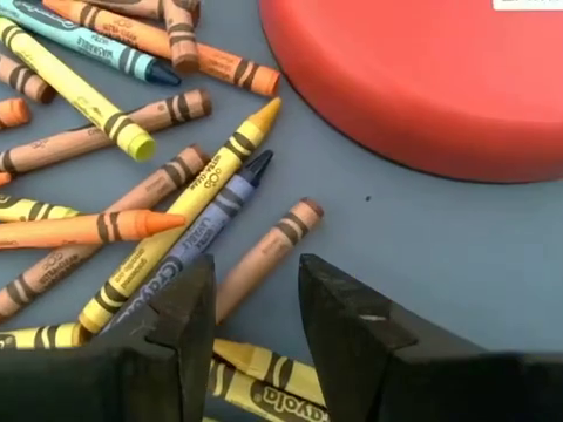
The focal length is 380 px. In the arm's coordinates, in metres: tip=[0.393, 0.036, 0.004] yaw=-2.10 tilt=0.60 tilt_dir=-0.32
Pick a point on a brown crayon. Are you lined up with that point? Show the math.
Brown crayon: pixel (268, 254)
Spot straight below the gripper: (262, 276)
Error right in the image ≈ 0.001 m
Error up in the image ≈ 0.005 m
Image right, in the arm's axes = (cos(yaw), sin(yaw)) = (cos(-2.10), sin(-2.10)) = (-0.505, -0.863)
Image up, in the arm's axes = (-sin(yaw), cos(yaw)) = (0.863, -0.505)
Move = error right * image right + error up * image up = 0.001 * (-0.505, -0.863) + 0.005 * (0.863, -0.505) = (0.004, -0.003) m
Target = tip + move = (0.393, 0.036) + (0.004, -0.003) = (0.397, 0.033) m
Length of the move = sqrt(0.004^2 + (-0.003)^2) = 0.005 m
Lined up (within 0.02 m)? 0.005 < 0.02, so yes
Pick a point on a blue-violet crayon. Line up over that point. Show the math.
Blue-violet crayon: pixel (199, 229)
Spot straight below the gripper: (262, 276)
Error right in the image ≈ -0.018 m
Error up in the image ≈ 0.014 m
Image right, in the arm's axes = (cos(yaw), sin(yaw)) = (cos(-2.10), sin(-2.10)) = (-0.505, -0.863)
Image up, in the arm's axes = (-sin(yaw), cos(yaw)) = (0.863, -0.505)
Move = error right * image right + error up * image up = -0.018 * (-0.505, -0.863) + 0.014 * (0.863, -0.505) = (0.021, 0.008) m
Target = tip + move = (0.393, 0.036) + (0.021, 0.008) = (0.414, 0.044) m
Length of the move = sqrt(0.021^2 + 0.008^2) = 0.022 m
Already lined up (within 0.02 m)? 0.022 >= 0.02, so no
